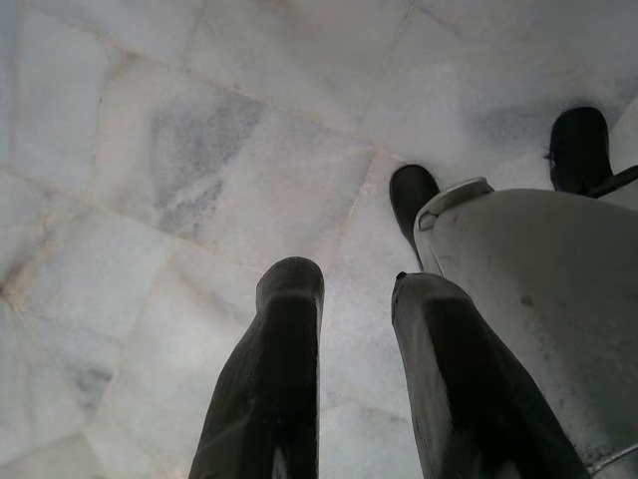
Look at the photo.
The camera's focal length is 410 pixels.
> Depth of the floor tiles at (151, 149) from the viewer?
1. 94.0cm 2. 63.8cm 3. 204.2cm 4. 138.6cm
2
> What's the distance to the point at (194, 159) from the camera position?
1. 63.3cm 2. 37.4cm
1
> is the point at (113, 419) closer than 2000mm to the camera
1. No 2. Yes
2
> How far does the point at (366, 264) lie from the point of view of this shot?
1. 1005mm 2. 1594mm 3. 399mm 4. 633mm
4
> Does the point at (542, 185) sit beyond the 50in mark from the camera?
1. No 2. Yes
1
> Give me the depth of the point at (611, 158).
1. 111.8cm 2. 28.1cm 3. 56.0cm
3
